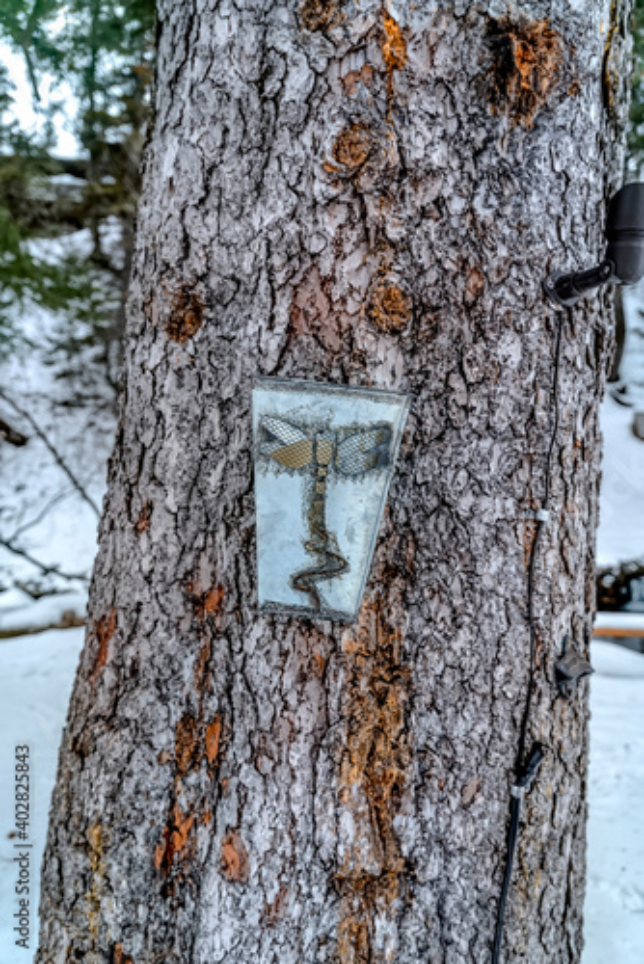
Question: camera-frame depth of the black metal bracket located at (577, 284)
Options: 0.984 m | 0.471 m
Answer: 0.984 m

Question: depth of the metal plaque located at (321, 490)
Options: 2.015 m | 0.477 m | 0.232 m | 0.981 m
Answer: 0.981 m

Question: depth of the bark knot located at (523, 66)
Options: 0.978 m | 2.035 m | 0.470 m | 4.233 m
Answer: 0.978 m

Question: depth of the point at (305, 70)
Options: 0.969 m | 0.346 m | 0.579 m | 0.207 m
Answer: 0.969 m

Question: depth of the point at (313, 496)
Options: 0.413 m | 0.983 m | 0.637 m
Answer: 0.983 m

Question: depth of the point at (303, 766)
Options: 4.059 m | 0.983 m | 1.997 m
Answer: 0.983 m

